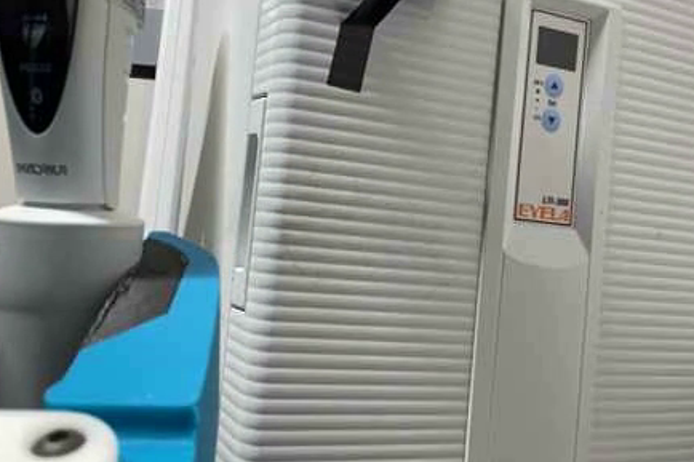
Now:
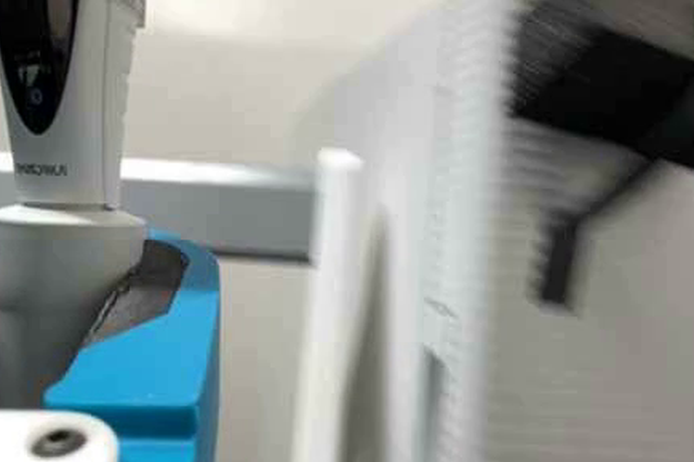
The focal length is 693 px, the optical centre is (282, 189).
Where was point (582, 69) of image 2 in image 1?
out of view
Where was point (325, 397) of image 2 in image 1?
[164, 181]
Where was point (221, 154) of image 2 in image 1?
hidden
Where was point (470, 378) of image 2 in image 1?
[279, 146]
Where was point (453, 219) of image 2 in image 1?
[271, 23]
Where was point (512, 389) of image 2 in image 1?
[311, 154]
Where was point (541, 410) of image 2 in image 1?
[333, 171]
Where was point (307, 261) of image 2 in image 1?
[154, 77]
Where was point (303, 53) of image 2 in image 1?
out of view
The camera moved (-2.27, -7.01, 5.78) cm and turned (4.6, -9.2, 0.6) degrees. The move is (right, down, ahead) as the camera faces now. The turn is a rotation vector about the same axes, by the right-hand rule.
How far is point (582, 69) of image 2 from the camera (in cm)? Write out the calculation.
In image 1: out of view, so can't triangulate
Estimated depth: about 23.5 cm
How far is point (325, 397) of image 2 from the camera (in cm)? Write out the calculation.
In image 1: (164, 181)
Lens distortion: small
With the camera's turn undone = (164, 181) rotated by (-4.6, 9.2, -0.6) degrees = (277, 237)
Parallax in y = 237 - 397 = -160 px
Pixels from centre = 237 - 189 = 48 px
Depth = (focal length * move down - pixels from centre * move ahead) / parallax = (693 * (-7.01) - 48 * 5.78) / (-160) = (-4857.93 - 277.44) / (-160) = -5135.37 / (-160) = 32.1 cm
